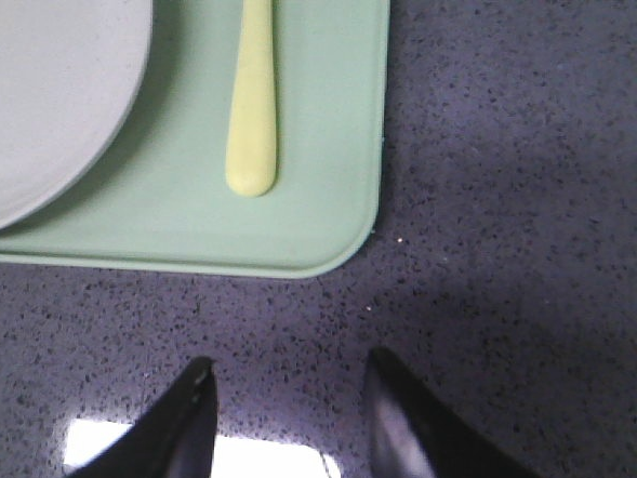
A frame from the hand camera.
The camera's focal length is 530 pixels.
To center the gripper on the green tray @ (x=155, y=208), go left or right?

That's left.

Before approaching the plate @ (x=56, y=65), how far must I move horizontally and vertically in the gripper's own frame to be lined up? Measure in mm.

Move the gripper 114 mm to the left and 62 mm up.

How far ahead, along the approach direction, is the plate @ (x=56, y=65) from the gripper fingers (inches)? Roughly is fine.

7 in forward.

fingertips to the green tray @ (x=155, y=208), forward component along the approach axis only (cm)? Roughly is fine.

Approx. 13 cm.

